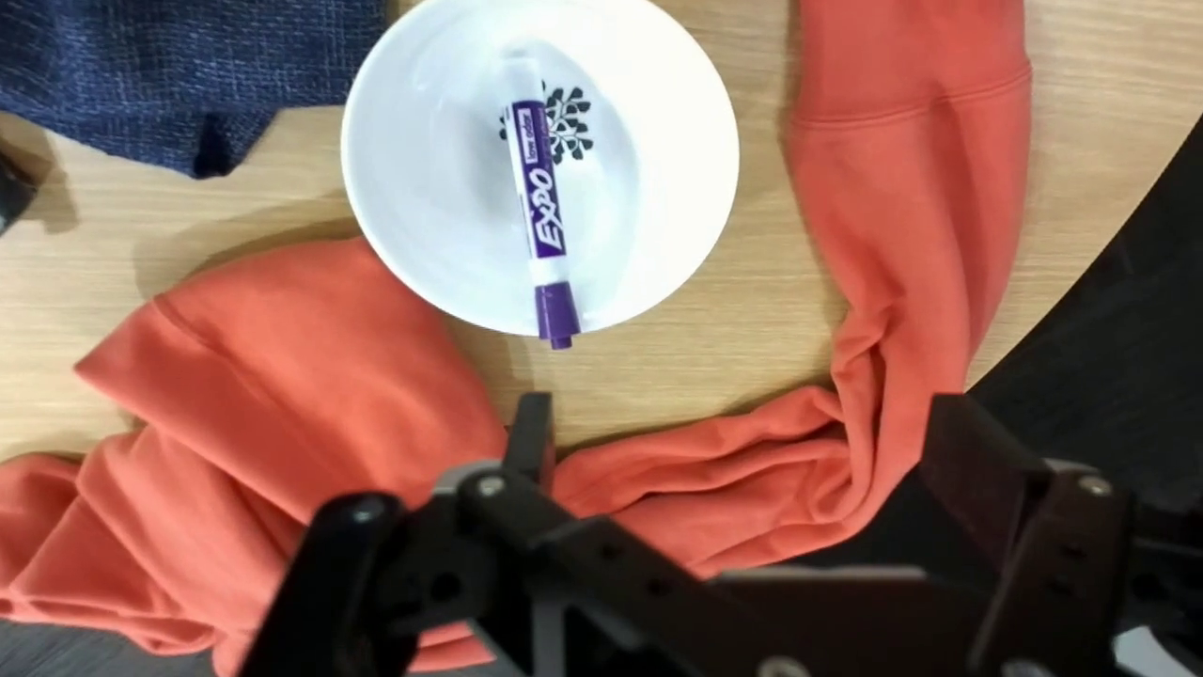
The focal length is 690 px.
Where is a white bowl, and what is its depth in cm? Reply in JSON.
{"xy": [414, 227], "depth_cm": 29.6}
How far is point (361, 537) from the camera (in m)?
0.10
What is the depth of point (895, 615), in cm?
8.9
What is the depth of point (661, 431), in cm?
44.8
